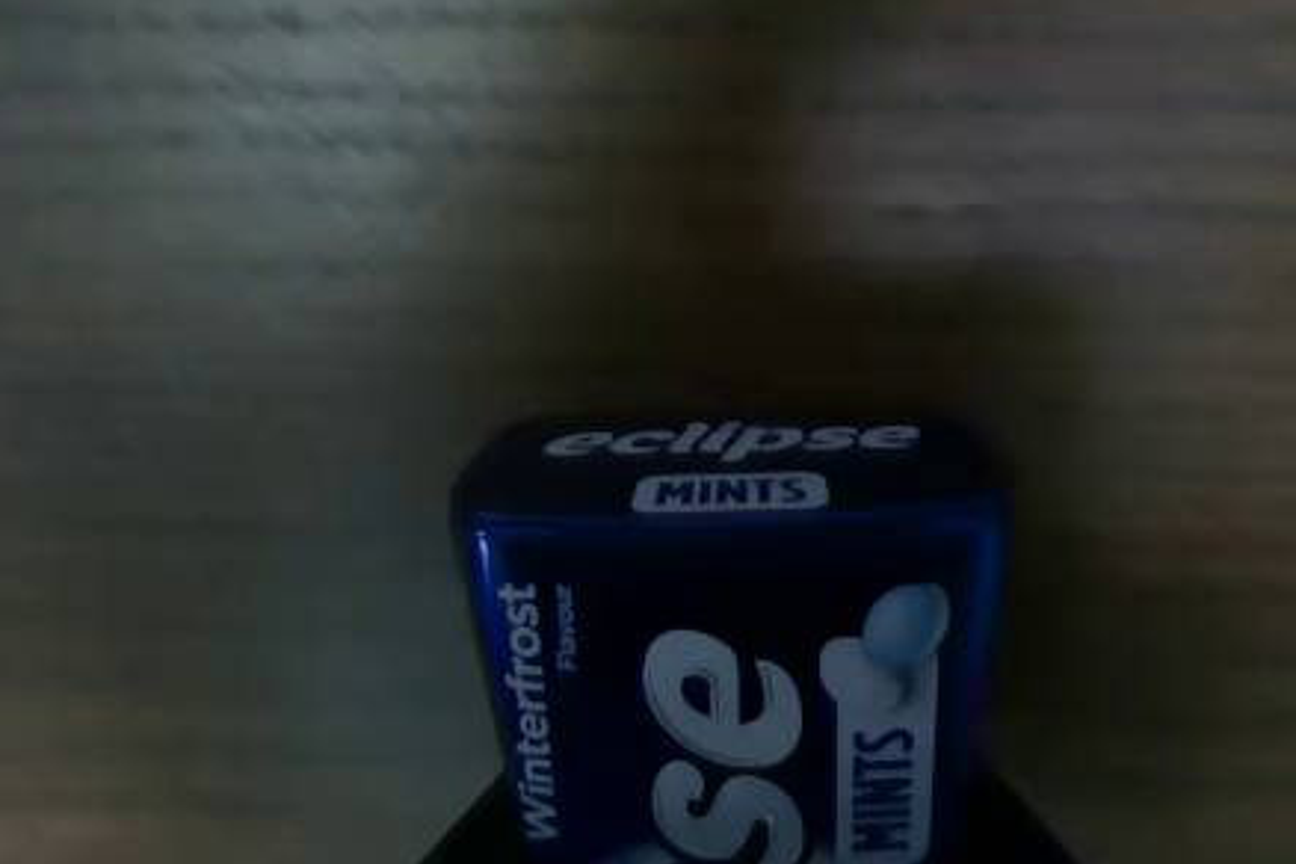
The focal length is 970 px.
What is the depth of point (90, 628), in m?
0.093
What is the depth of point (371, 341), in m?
0.084
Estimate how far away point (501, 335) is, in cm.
8.4
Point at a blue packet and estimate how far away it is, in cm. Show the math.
Position in the image: (735, 572)
Endpoints: (492, 702), (977, 702)
Apparent span = 977 − 492 = 485 px
Actual span ≈ 3.1 cm
Depth = focal length × actual span / apparent span = 970 × 3.1 / 485 = 6.2 cm
